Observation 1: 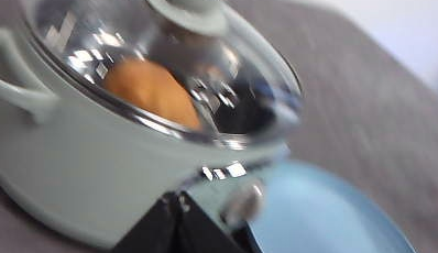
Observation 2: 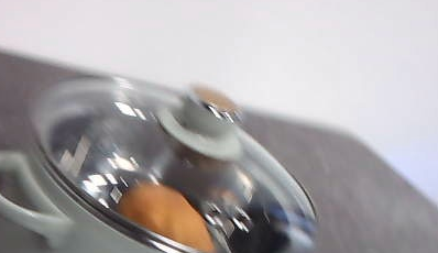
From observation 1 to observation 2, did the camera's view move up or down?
Up
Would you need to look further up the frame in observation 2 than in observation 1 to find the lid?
No
